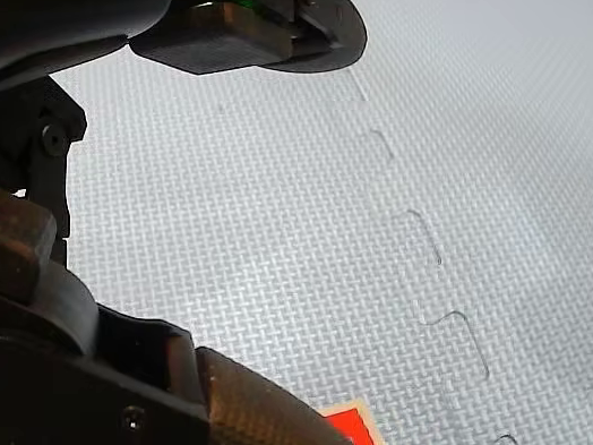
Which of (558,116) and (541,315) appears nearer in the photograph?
(541,315)

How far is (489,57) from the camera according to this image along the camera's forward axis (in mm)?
437

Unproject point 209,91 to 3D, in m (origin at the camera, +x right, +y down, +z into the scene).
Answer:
(-0.043, -0.067, 0.384)

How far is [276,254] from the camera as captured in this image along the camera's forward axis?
0.303 m

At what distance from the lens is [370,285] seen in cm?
29.4

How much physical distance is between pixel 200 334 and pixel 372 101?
172 millimetres

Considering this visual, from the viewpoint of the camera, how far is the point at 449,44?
1.453 ft

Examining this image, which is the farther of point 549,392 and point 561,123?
point 561,123

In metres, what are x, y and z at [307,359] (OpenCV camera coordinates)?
(0.004, 0.048, 0.267)

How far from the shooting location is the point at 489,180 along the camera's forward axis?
34.8cm

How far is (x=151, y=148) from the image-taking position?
347 millimetres

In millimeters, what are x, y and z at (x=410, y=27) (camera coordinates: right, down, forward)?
(72, -121, 455)

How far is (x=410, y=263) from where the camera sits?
305 millimetres

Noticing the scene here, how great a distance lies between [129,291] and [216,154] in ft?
0.294

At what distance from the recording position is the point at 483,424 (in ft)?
0.827

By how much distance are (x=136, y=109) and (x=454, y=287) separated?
0.178m

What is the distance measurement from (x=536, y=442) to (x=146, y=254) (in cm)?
16.6

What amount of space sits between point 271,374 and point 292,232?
2.79 inches

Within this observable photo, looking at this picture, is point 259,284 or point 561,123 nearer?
point 259,284

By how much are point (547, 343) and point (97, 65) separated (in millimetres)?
272

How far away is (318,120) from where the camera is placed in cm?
37.1
